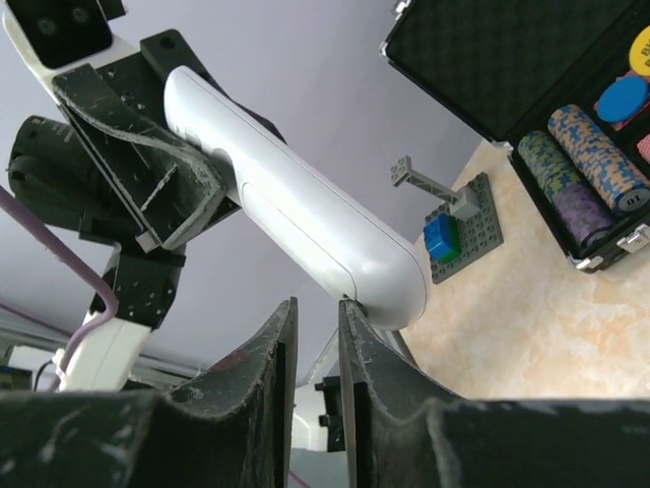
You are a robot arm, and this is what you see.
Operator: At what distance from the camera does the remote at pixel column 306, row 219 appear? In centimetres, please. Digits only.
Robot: 14.9
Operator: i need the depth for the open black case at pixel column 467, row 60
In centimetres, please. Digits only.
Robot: 54.0
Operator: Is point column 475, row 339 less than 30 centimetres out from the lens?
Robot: no
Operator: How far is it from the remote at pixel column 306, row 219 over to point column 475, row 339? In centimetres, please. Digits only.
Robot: 47.0
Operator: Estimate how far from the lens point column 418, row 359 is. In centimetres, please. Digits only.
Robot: 63.8
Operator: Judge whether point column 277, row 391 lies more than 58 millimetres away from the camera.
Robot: yes
